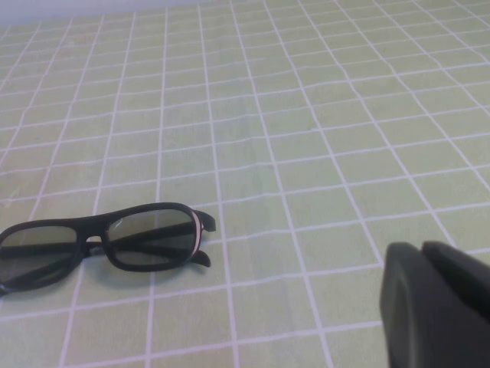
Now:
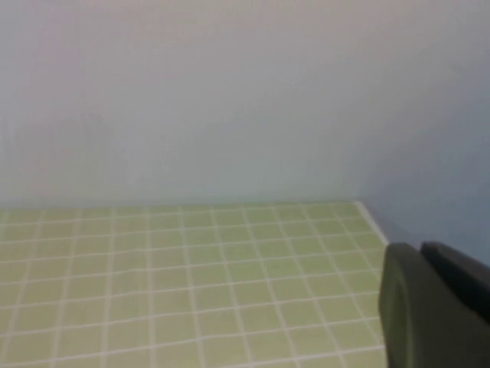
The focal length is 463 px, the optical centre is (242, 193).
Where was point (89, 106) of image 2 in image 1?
out of view
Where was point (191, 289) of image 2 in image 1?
[276, 39]
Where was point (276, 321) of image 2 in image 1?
[364, 53]
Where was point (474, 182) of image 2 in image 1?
out of view
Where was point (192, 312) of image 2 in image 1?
[278, 52]
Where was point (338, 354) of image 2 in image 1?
[432, 68]
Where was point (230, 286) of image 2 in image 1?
[316, 35]
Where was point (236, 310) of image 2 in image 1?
[323, 48]
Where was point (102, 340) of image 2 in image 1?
[194, 71]
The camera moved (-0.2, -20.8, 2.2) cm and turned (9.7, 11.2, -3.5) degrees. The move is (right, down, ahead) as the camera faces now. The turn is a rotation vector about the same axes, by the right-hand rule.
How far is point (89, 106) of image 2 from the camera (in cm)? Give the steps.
Same point in image 1: out of view, so can't triangulate
Depth by eye: about 62.5 cm
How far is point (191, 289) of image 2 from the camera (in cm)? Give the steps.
Same point in image 1: (276, 39)
Lens distortion: small
With the camera's turn undone = (276, 39) rotated by (-9.7, -11.2, 3.5) degrees = (192, 122)
Disparity in y = 122 - 289 = -167 px
Pixels from centre = 122 - 193 = -71 px
Depth = (focal length * move down - pixels from centre * move ahead) / disparity = (463 * (-20.8) - (-71) * 2.2) / (-167) = (-9630.4 - (-156.2)) / (-167) = -9474.2 / (-167) = 56.7 cm
